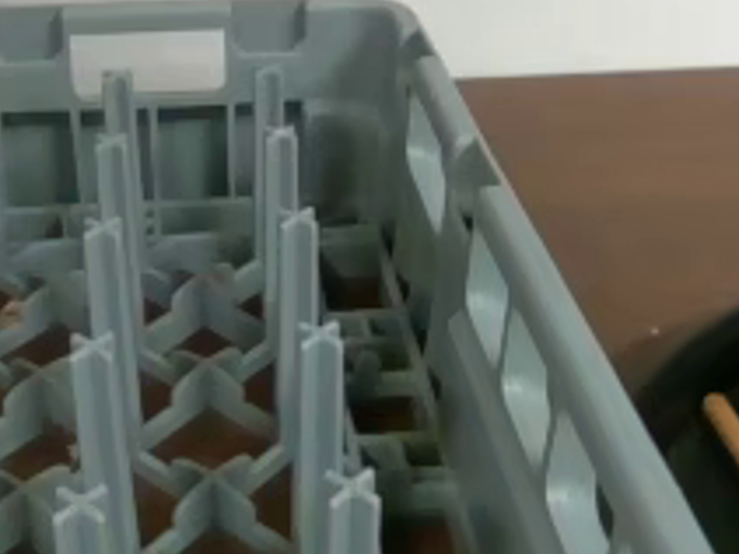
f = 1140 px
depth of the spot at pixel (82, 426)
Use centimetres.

26.6

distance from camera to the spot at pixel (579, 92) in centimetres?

63.1

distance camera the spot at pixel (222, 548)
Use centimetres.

32.3

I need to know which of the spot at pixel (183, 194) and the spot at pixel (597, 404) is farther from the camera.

spot at pixel (183, 194)

